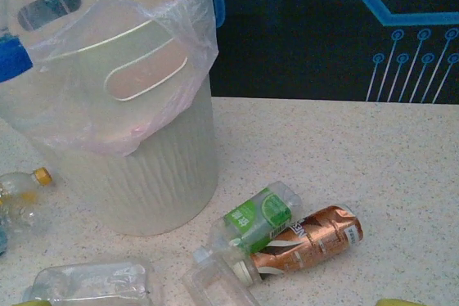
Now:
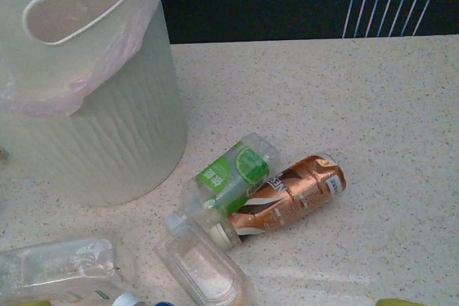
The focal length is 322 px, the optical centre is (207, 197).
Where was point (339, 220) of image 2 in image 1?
[356, 268]
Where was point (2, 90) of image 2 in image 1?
[79, 133]
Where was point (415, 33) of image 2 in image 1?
[434, 101]
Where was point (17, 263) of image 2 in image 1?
[61, 278]
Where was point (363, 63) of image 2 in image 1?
[385, 125]
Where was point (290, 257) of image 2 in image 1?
[306, 299]
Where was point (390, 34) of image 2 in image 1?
[411, 100]
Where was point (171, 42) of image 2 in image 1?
[209, 94]
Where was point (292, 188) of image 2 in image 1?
[312, 234]
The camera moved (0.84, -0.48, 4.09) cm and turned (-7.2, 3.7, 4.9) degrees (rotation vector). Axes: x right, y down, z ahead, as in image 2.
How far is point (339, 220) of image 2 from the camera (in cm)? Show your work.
Same point in image 1: (356, 268)
Lens distortion: small
Corrected for the turn = (356, 268) rotated by (7.2, -3.7, -4.9) degrees = (333, 214)
Disparity in x = 333 - 339 = -6 px, too small to triangulate
Estimated depth ≈ 38.8 cm
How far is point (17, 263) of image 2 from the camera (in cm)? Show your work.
Same point in image 1: (61, 278)
Lens distortion: small
Corrected for the turn = (61, 278) rotated by (7.2, -3.7, -4.9) degrees = (45, 251)
Disparity in x = 45 - 17 = 28 px
Pixels from centre = 45 - 207 = -162 px
Depth = (focal length · move right - pixels from centre · move ahead) / disparity = (322 · 0.84 - (-162) · 4.09) / 28 = (270.48 - (-662.58)) / 28 = 933.06 / 28 = 33.3 cm
